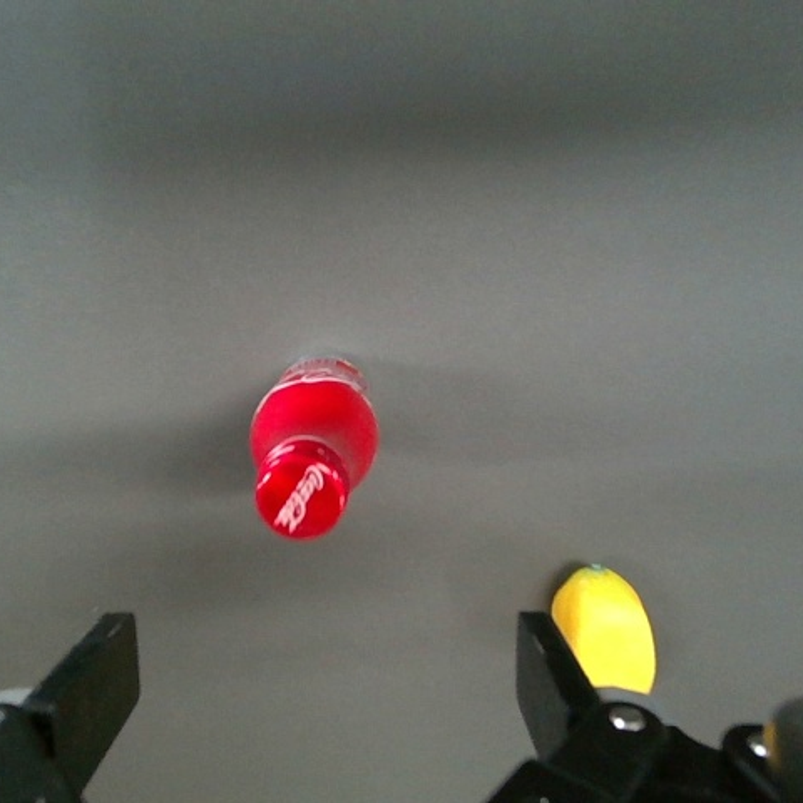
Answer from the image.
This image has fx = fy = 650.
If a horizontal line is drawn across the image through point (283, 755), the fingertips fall above it.
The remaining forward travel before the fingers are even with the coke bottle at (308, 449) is 0.048 m.
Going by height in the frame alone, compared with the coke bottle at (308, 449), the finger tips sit lower.
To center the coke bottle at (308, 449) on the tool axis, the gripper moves 0.006 m left and 0.033 m up.
